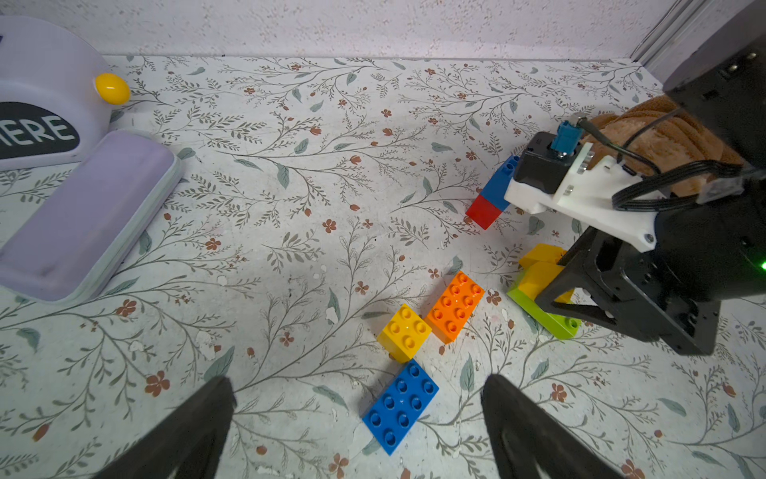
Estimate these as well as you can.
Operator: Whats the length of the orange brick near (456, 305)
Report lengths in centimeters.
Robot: It measures roughly 6.3 cm.
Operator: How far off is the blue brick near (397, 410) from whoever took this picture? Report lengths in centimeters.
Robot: It's about 21.9 cm away.
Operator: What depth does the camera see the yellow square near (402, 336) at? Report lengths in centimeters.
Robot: Approximately 23.0 cm.
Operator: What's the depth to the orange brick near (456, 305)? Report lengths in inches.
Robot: Roughly 10.3 in from the viewpoint.
